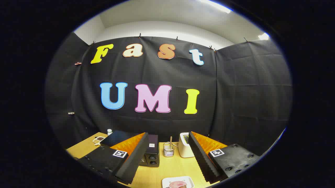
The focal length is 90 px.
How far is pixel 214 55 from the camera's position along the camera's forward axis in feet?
3.37

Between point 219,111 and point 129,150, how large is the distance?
111.2 centimetres

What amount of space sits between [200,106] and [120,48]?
1283 millimetres

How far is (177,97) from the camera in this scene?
89.8 cm

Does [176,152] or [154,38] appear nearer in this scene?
[176,152]

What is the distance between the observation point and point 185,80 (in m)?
0.92

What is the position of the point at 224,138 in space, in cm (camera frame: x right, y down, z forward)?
(69.4, 59.1, 78.7)

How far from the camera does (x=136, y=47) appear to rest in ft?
2.65

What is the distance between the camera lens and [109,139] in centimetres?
36.6

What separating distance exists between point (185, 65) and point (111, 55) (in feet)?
3.08

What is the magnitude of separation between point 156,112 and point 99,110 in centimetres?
64.8

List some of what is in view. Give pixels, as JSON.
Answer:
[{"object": "wooden table", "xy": [170, 167]}]

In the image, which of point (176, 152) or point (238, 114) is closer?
point (176, 152)

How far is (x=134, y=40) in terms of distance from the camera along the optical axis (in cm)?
79.6

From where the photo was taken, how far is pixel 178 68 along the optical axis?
2.979 feet

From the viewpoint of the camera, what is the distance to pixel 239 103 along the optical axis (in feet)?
2.36

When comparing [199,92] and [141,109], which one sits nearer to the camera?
[141,109]

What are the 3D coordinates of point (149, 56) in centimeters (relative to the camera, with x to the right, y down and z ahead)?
(-22.3, -52.7, 83.5)
